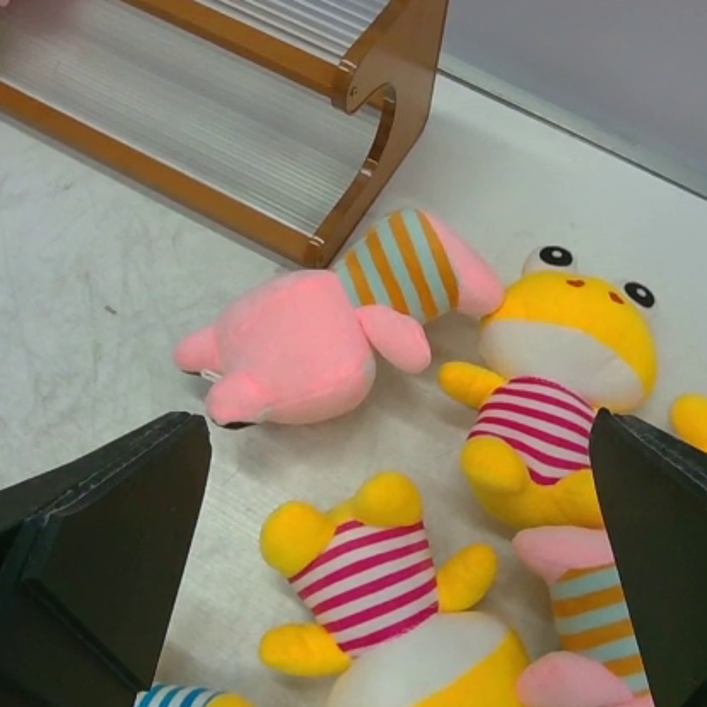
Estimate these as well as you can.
Relative to my fingertips, how far to the side is the pink-striped shirt near column 533, row 412? Use m. Roughly is fine. Right by 0.09 m
What lateral correction lines the TCP up with the yellow pink-striped toy near column 431, row 666? Use m. Roughly is fine. Right by 0.02 m
Find: distance between gripper tips and the pink toy near column 291, row 352. Use m. Roughly is fine. 0.26 m
Along the line the hand is pointing, how far ahead of the fingertips does the pink-striped shirt near column 533, row 412 lie? Use m. Roughly is fine. 0.15 m
